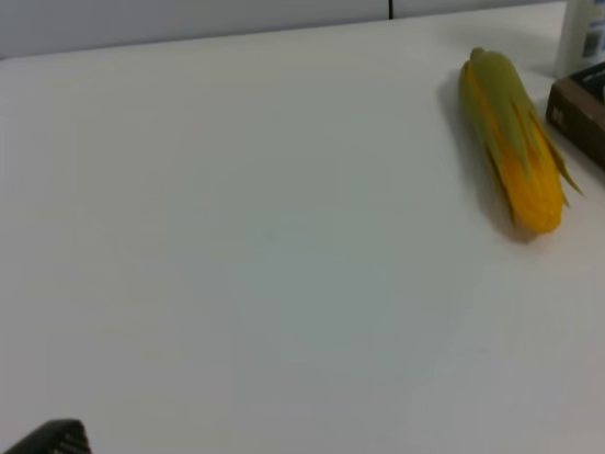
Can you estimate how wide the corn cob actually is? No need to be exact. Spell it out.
Forty-seven millimetres.

